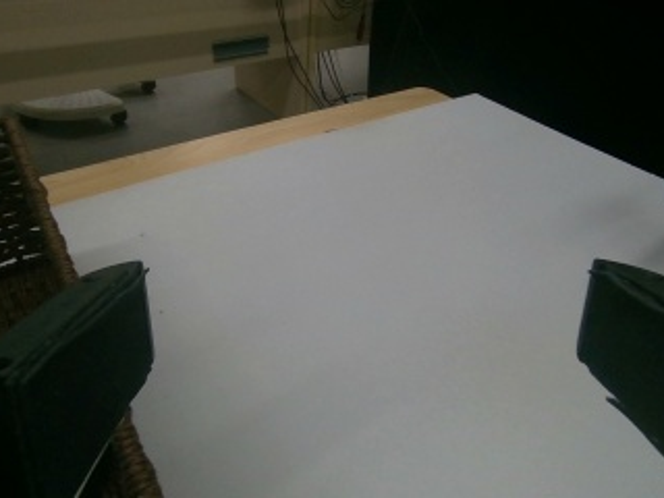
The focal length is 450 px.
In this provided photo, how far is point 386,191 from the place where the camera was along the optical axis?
472mm

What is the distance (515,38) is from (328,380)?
105.3 centimetres

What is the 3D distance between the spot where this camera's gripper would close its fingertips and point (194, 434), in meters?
0.197

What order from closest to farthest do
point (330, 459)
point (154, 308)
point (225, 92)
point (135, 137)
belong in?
point (330, 459), point (154, 308), point (135, 137), point (225, 92)

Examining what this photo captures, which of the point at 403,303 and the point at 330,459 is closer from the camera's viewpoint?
the point at 330,459

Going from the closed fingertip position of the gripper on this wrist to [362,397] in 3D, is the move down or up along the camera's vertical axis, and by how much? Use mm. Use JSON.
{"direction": "down", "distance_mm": 87}

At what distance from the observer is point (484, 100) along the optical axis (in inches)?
26.93

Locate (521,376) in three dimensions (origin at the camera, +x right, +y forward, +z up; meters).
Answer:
(0.128, 0.307, -0.086)

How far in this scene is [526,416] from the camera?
28.5 centimetres

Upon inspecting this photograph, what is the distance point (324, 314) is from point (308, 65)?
1.568 m

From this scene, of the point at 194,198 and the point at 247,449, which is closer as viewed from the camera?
the point at 247,449

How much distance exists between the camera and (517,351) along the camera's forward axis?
0.324 meters

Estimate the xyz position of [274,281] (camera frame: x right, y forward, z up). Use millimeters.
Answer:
(-46, 359, -26)

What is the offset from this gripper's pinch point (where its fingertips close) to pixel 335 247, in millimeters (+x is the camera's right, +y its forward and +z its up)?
(-4, 282, 8)

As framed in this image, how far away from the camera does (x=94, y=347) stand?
6.8 cm

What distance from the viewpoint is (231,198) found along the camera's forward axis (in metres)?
0.442

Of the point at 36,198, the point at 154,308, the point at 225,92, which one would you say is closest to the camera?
the point at 36,198

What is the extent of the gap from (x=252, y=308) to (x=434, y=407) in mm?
145

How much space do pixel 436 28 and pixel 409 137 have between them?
0.877 metres

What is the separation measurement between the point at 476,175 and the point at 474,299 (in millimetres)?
203

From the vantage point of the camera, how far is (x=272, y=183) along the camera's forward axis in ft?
1.533

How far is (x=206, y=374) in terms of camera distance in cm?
29.0

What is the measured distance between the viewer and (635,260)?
415 mm

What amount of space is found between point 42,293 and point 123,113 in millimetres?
1718

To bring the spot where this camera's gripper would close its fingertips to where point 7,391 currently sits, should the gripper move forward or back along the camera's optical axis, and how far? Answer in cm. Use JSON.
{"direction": "back", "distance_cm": 6.1}

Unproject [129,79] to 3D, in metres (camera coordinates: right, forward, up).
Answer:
(-0.634, 1.383, 0.529)

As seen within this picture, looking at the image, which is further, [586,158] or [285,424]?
[586,158]
